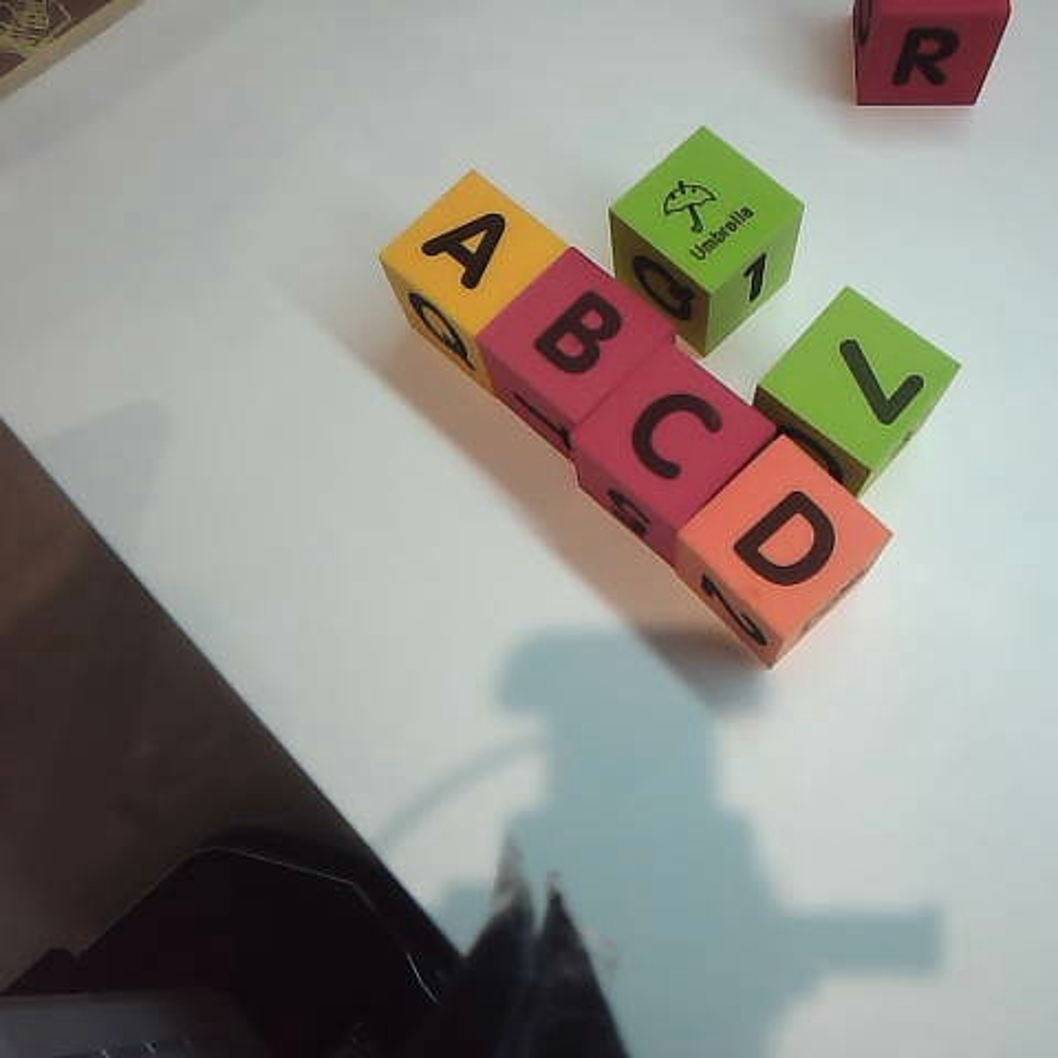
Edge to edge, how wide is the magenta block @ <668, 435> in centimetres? 5.0
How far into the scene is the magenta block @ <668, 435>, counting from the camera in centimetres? 34.0
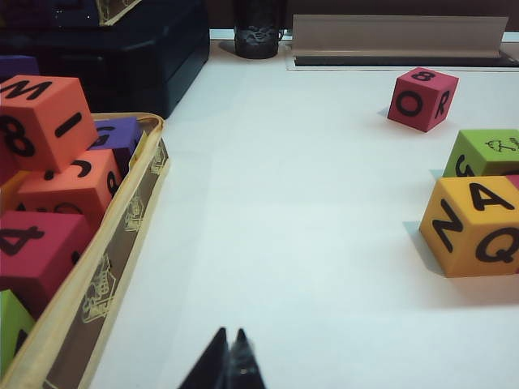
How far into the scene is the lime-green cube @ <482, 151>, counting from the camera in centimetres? 29.5
